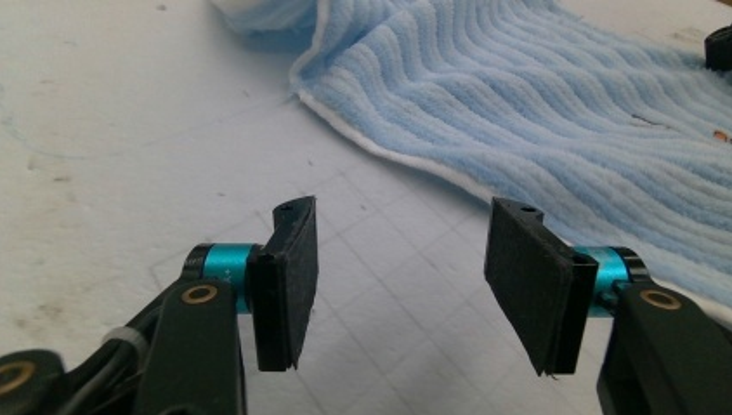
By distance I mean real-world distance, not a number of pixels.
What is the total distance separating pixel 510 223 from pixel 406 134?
10.0 cm

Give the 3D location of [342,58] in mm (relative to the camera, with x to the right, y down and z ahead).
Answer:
(-12, -78, 197)

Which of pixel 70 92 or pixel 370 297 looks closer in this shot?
pixel 370 297

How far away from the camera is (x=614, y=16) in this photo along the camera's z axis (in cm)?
33.8

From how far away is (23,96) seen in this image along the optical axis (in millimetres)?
163

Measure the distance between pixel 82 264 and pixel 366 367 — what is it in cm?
9.6

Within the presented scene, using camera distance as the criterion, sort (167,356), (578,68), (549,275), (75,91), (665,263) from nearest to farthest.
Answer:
(167,356), (549,275), (665,263), (75,91), (578,68)

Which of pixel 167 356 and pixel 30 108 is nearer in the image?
pixel 167 356

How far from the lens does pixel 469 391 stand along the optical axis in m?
0.11

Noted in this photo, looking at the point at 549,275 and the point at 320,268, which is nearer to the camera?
the point at 549,275

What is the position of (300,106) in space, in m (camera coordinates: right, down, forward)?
(-0.032, -0.050, 0.187)

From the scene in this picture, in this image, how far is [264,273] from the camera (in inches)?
2.81

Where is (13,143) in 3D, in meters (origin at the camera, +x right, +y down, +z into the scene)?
(-0.138, -0.025, 0.146)

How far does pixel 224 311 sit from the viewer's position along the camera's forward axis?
0.06 metres

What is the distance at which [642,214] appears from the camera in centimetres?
16.5

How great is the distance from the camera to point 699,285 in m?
0.14

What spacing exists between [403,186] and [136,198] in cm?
10.4

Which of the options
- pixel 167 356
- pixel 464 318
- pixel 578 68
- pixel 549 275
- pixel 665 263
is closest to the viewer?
pixel 167 356

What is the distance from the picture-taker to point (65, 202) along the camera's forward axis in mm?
133

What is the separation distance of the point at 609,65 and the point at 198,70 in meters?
0.26

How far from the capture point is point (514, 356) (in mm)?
121

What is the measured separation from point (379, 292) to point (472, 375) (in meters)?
0.04

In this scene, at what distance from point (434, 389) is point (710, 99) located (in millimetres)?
279
